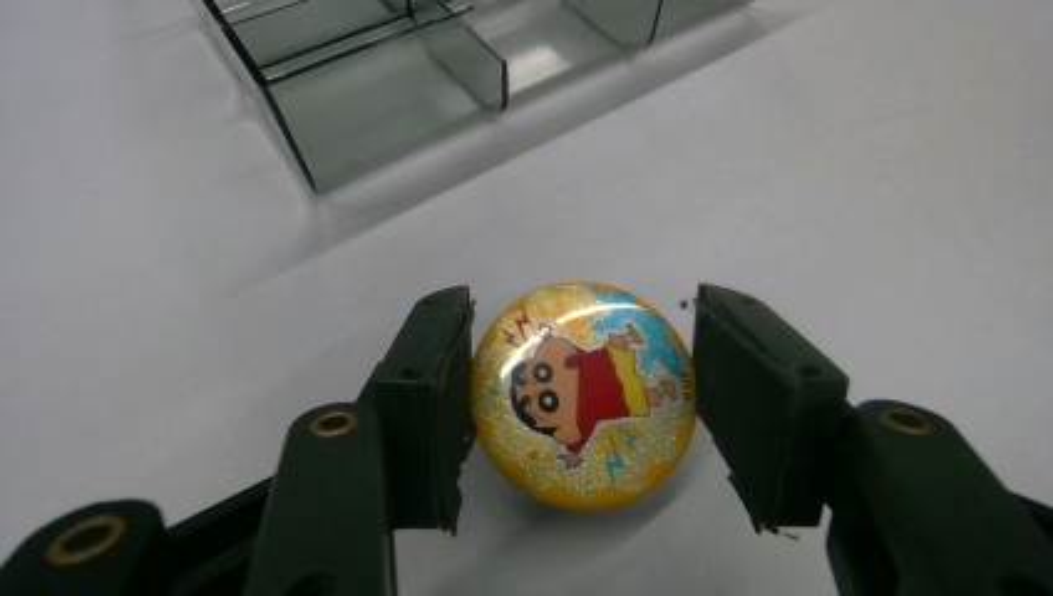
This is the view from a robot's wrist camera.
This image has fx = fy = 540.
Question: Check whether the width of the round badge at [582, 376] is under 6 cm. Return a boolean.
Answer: true

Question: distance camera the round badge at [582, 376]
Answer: Approximately 87 mm.

